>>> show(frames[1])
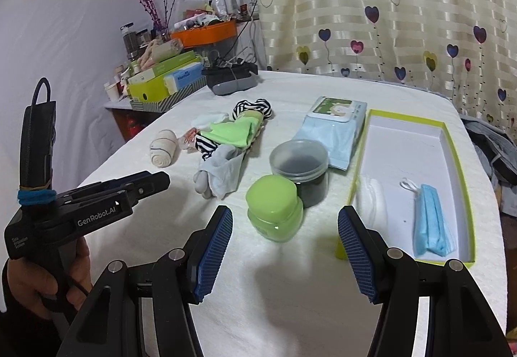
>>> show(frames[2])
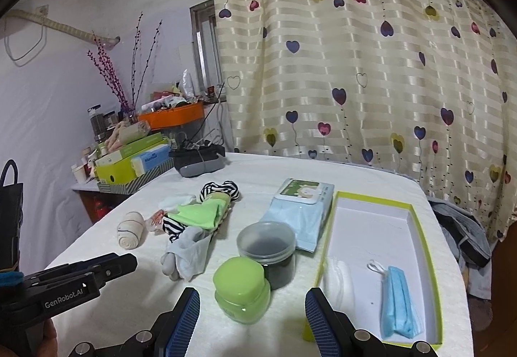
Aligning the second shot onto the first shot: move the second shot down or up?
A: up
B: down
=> A
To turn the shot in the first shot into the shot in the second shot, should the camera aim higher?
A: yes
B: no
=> A
